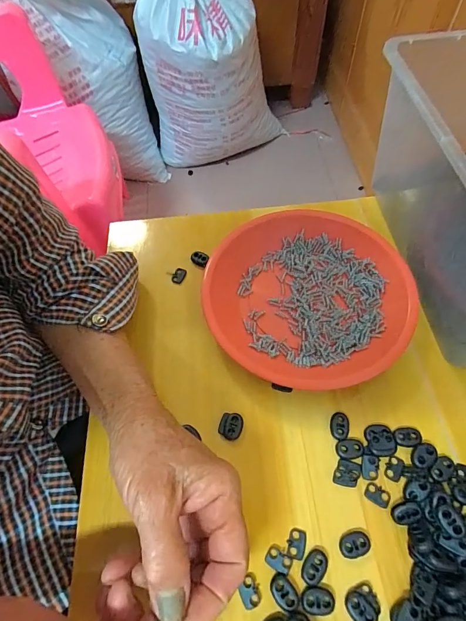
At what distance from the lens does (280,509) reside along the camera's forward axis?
0.878ft

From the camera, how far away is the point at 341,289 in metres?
0.355

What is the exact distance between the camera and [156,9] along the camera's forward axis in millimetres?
808

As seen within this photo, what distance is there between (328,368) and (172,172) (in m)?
1.031

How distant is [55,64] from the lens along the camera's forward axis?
0.861m

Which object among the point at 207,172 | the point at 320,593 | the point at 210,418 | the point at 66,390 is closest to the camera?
the point at 320,593

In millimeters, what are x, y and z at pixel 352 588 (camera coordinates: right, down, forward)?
(82, 190, 243)

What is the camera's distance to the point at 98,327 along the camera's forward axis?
0.951ft

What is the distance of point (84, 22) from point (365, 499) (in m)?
1.128

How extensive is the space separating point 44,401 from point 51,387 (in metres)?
0.014

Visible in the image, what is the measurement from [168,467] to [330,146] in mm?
1181

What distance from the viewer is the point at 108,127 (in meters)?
0.996

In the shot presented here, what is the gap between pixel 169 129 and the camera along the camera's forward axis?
3.404ft

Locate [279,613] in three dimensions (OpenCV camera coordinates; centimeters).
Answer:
(3.1, 20.3, 23.8)

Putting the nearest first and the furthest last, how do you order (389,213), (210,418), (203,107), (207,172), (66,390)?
(210,418), (66,390), (389,213), (203,107), (207,172)

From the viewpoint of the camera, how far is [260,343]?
0.331 metres

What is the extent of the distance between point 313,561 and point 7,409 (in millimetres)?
248

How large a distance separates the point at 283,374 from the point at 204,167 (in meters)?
1.021

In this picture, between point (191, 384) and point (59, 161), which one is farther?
point (59, 161)

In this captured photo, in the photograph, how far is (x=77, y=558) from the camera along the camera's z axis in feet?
0.840

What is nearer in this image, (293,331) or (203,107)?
(293,331)

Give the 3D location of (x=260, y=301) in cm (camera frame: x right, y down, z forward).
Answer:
(2.8, -0.9, 35.8)

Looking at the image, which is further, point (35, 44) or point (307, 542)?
point (35, 44)
